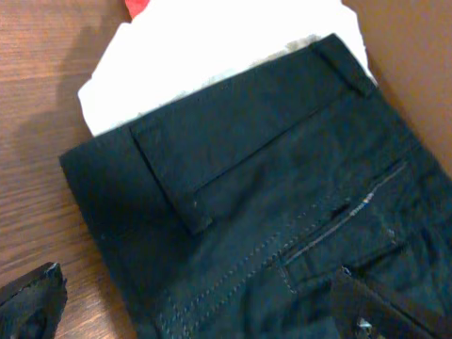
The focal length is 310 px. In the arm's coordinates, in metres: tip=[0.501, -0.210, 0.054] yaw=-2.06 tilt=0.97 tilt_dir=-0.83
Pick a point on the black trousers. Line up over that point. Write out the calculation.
Black trousers: pixel (272, 183)
Going straight down, the gripper lands at: (156, 290)
Offset right in the image ≈ 0.058 m
Offset up in the image ≈ 0.056 m
Image right, in the arm's axes = (cos(yaw), sin(yaw)) = (cos(-2.06), sin(-2.06)) = (-0.470, -0.883)
Image up, in the arm's axes = (-sin(yaw), cos(yaw)) = (0.883, -0.470)
Move = offset right · image right + offset up · image up = 0.058 · (-0.470, -0.883) + 0.056 · (0.883, -0.470) = (0.022, -0.078) m
Target = tip + move = (0.501, -0.210) + (0.022, -0.078) = (0.523, -0.288) m
Length of the move = √(0.022² + (-0.078)²) = 0.081 m
Lined up before the move (within 0.02 m)? 0.081 ≥ 0.02, so no
